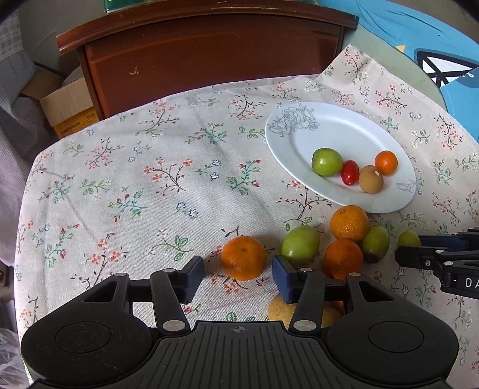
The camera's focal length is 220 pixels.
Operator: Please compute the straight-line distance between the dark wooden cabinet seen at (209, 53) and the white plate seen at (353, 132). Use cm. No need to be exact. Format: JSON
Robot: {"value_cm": 24}
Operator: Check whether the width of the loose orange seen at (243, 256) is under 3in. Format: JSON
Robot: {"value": true}
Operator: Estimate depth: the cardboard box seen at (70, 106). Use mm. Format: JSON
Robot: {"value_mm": 315}
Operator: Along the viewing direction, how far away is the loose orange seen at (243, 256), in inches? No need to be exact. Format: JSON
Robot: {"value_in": 6}
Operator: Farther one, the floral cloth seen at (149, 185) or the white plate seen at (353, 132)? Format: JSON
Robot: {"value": "white plate"}
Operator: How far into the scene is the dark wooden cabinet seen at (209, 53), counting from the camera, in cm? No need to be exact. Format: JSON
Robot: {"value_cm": 27}
